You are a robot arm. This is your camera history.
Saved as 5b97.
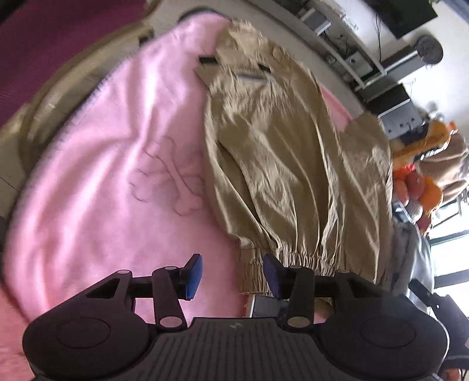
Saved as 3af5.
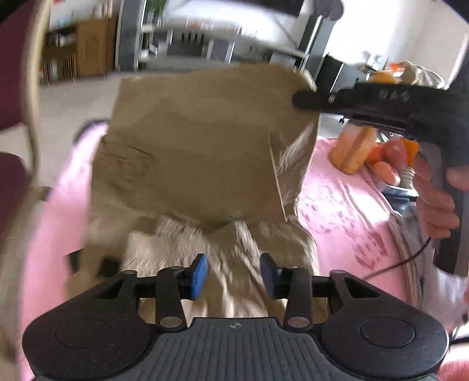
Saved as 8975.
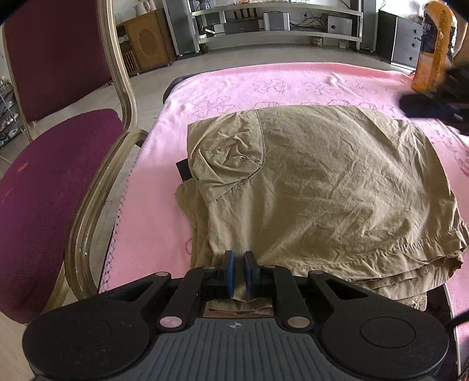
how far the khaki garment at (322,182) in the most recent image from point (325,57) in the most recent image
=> Measured in 3D, the distance from the khaki garment at (322,182) in the most recent image to point (325,57) in the most recent image is 193.4 cm.
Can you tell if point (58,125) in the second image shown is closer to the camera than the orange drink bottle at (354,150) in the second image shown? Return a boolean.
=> False
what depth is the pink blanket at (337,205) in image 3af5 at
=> The pink blanket at (337,205) in image 3af5 is at a depth of 38.5 cm.
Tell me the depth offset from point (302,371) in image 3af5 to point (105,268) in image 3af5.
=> Seen from the camera, point (105,268) in image 3af5 lies further off than point (302,371) in image 3af5 by about 15.8 cm.
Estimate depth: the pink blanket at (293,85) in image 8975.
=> The scene depth at the pink blanket at (293,85) in image 8975 is 35.1 cm.
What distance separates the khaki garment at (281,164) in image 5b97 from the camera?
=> The distance between the lens and the khaki garment at (281,164) in image 5b97 is 28.8 cm.
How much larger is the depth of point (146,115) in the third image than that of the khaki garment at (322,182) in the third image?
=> The offset in depth of point (146,115) in the third image relative to the khaki garment at (322,182) in the third image is 101.7 cm.
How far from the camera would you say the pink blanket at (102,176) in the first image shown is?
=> The pink blanket at (102,176) in the first image shown has a depth from the camera of 17.8 cm.
